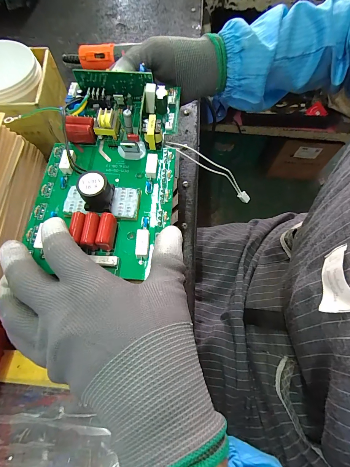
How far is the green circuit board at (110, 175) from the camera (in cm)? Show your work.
Opposite edges: (121, 72), (122, 278)
Real span: about 19.1 cm
Span in pixels = sqrt((122 - 121)^2 + (278 - 72)^2) = 206 px
Focal length: about 240 px
Distance = focal length * real span / span in pixels = 240 * 19.1 / 206 = 22.3 cm
